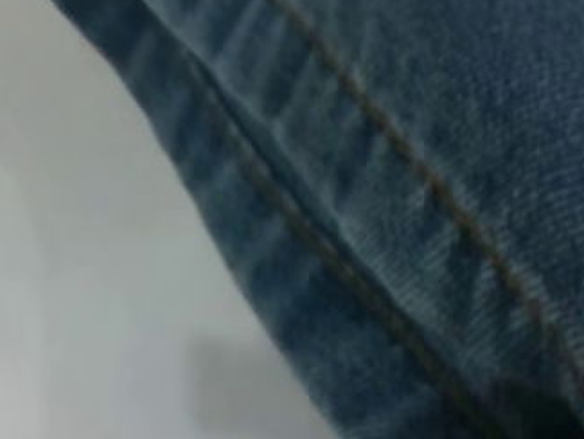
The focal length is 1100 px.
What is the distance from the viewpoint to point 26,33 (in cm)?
28.9

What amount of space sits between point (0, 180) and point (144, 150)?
0.136ft

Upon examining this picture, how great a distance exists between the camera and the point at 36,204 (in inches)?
11.69

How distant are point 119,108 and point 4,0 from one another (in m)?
0.041

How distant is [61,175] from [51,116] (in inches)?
0.64

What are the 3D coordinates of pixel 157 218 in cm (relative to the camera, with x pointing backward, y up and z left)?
(-29.4, 0.0, 3.6)

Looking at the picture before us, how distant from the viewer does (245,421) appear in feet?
0.987

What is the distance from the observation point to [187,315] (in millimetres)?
298

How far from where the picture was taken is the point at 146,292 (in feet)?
0.977

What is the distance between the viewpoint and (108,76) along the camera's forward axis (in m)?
0.290

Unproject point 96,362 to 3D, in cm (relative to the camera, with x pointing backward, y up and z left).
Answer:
(-30.2, -4.0, 5.4)

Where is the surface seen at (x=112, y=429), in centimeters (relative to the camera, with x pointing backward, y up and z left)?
(-30.4, -5.9, 5.0)

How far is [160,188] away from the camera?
293 millimetres

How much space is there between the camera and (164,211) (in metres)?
0.293

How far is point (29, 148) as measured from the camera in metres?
0.295
